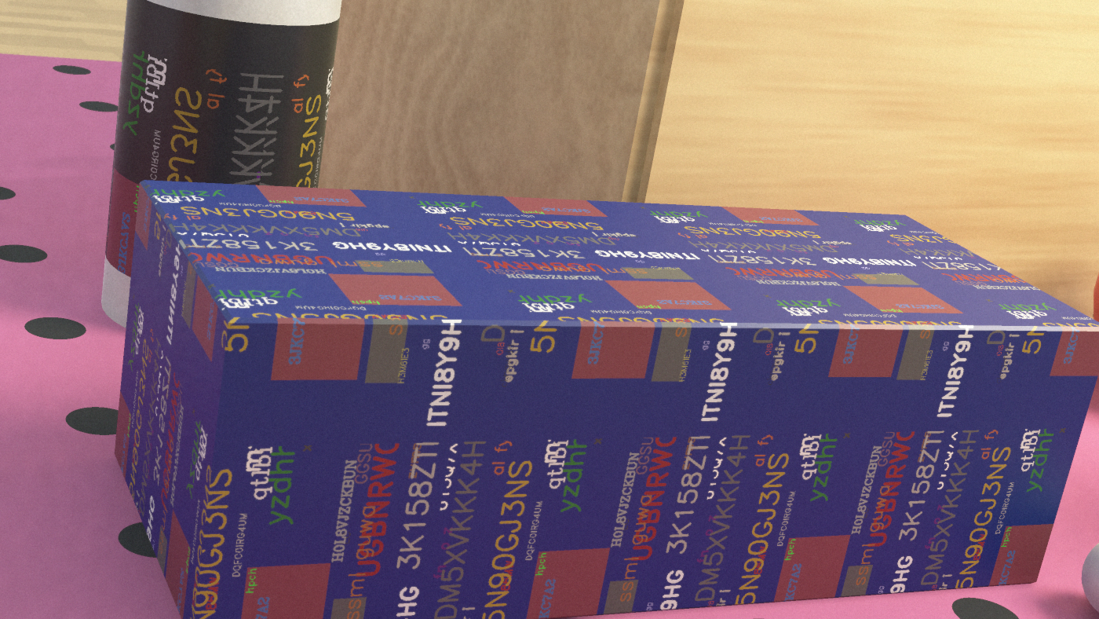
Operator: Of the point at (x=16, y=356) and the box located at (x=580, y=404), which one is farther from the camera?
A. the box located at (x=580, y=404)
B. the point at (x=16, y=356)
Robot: B
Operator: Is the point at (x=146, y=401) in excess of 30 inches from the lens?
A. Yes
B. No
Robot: B
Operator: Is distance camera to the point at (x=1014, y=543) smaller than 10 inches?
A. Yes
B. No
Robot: B
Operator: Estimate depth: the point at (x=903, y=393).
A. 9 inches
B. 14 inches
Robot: B
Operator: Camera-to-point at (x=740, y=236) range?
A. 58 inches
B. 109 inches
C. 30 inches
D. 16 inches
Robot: D
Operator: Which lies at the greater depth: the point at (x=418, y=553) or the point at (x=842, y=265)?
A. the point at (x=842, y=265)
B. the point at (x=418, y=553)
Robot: A
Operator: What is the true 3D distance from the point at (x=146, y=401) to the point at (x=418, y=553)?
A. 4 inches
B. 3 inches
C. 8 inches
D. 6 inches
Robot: B
